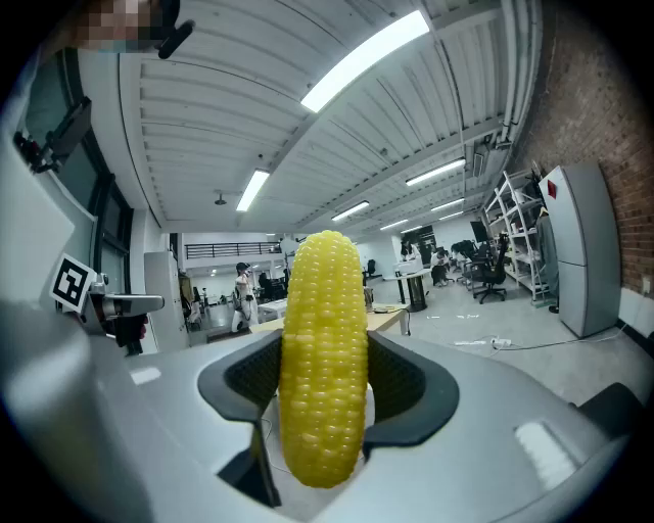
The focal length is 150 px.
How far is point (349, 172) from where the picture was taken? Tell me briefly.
Its depth is about 8.7 feet.
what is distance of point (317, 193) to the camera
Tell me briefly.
I'd say 10.7 feet.
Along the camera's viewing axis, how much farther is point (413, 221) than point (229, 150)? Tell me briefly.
by 10.9 feet
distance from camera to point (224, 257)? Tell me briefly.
That's 15.0 feet.
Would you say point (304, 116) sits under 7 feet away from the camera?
yes
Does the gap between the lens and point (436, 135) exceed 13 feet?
no
